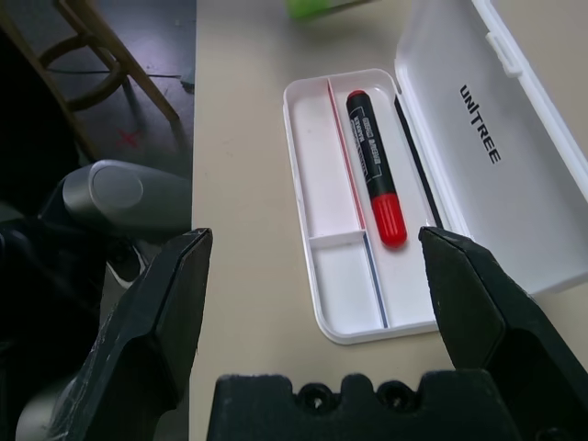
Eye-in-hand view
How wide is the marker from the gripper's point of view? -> 1.6 cm
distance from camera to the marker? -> 24.8 cm
